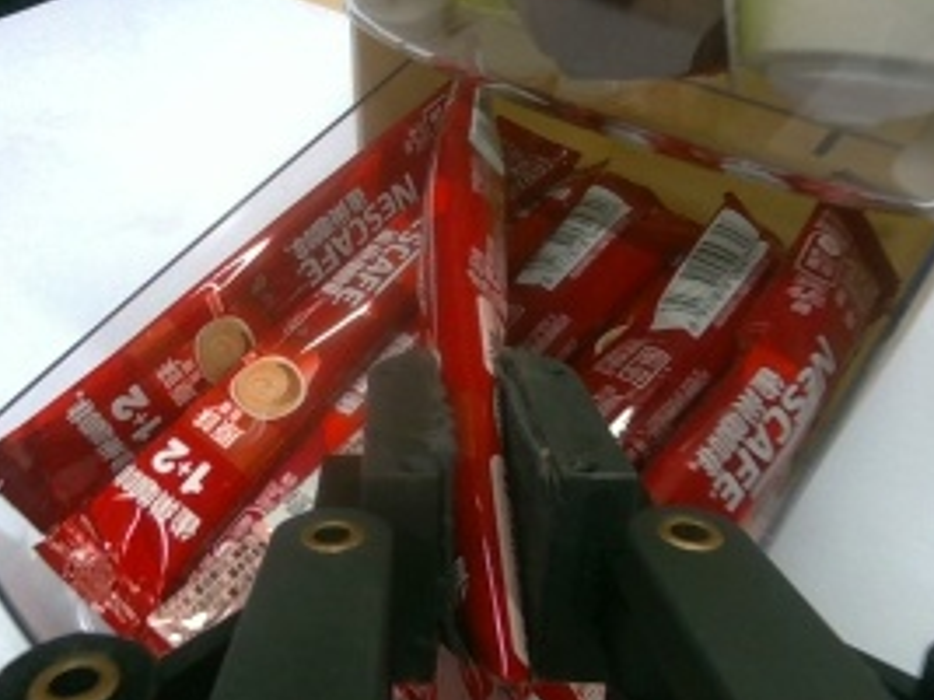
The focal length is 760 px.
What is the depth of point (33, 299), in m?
0.259
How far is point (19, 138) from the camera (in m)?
0.331
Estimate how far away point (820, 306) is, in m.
0.141
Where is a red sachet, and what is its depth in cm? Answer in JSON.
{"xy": [722, 467], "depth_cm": 12.3}
